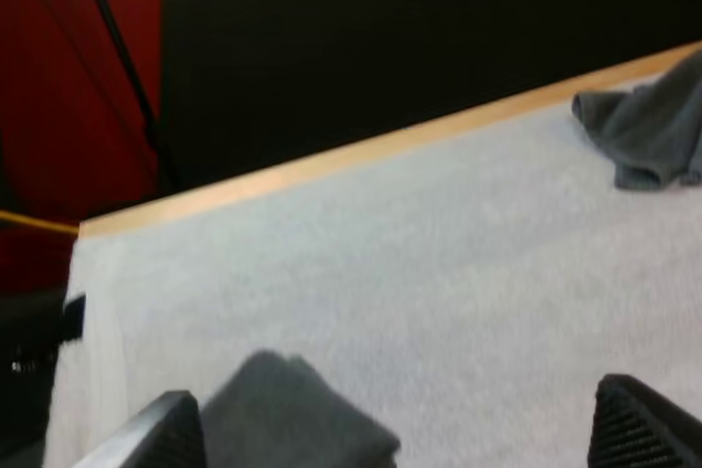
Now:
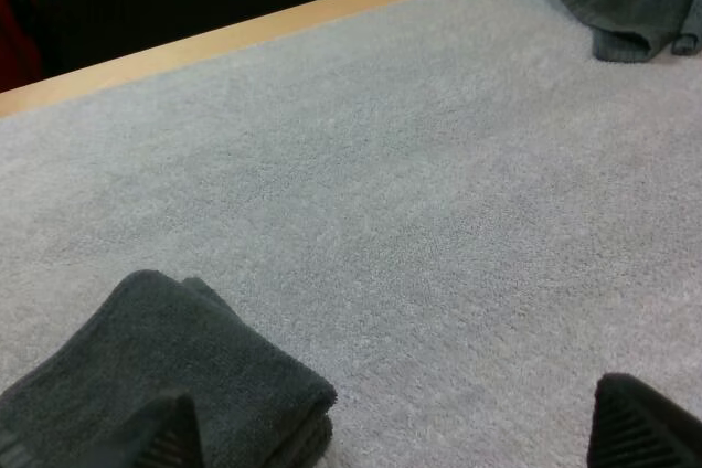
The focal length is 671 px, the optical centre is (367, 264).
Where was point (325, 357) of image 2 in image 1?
[393, 419]
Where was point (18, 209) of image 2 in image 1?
[162, 299]
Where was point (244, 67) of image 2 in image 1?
[334, 190]
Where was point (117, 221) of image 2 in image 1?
[237, 311]
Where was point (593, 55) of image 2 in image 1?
[614, 186]
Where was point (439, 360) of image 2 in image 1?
[480, 425]
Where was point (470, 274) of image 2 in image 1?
[506, 360]
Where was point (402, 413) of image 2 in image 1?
[449, 463]
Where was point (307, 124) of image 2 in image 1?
[382, 237]
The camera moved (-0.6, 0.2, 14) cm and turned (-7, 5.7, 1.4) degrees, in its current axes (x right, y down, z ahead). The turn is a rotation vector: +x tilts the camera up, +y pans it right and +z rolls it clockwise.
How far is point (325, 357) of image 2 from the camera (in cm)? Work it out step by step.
Same point in image 1: (393, 419)
Lens distortion: small
Without the rotation = (393, 419) rotated by (7, -5.7, -1.4) degrees = (329, 335)
Disparity in y = 335 - 357 = -22 px
Pixels from centre = 335 - 264 = 71 px
Depth = (focal length * move down - pixels from centre * move ahead) / disparity = (671 * 0.2 - 71 * 14) / (-22) = (134.2 - 994) / (-22) = -859.8 / (-22) = 39.1 cm
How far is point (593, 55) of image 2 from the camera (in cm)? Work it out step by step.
Same point in image 1: (614, 186)
Lens distortion: small
Without the rotation = (614, 186) rotated by (7, -5.7, -1.4) degrees = (542, 100)
Disparity in x = 542 - 593 = -51 px
Pixels from centre = 542 - 367 = 175 px
Depth = (focal length * move right - pixels from centre * move ahead) / disparity = (671 * (-0.6) - 175 * 14) / (-51) = (-402.6 - 2450) / (-51) = -2852.6 / (-51) = 55.9 cm
